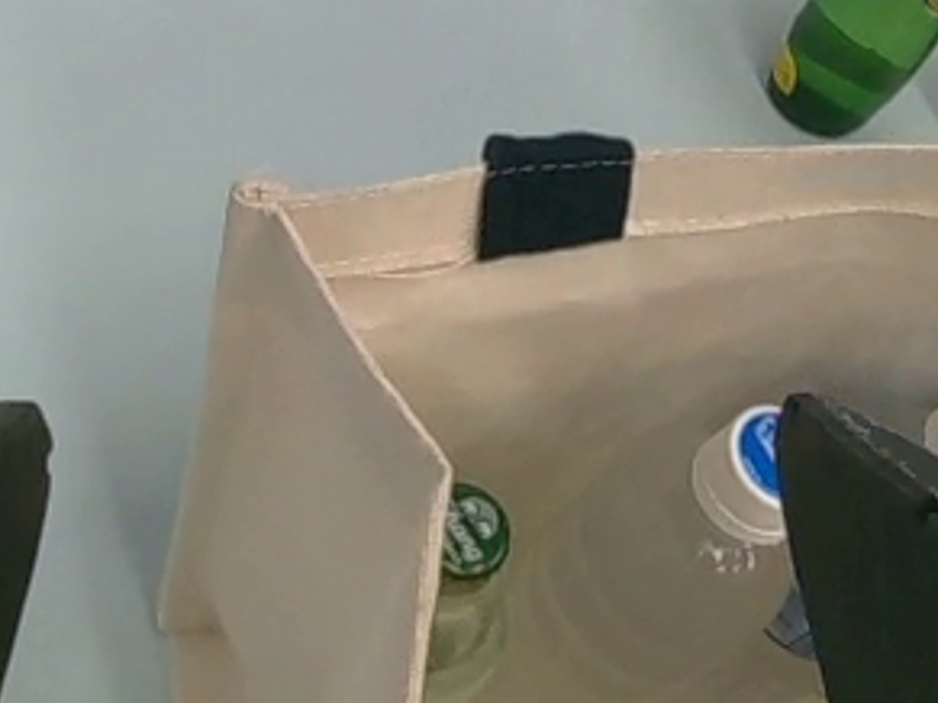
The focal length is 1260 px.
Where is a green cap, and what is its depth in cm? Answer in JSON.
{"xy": [472, 536], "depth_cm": 32.2}
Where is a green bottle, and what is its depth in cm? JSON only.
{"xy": [881, 8], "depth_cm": 62.7}
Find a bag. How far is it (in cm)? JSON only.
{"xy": [417, 330], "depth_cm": 30.7}
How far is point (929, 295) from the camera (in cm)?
36.9
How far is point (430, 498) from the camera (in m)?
0.234
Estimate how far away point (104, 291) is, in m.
0.528
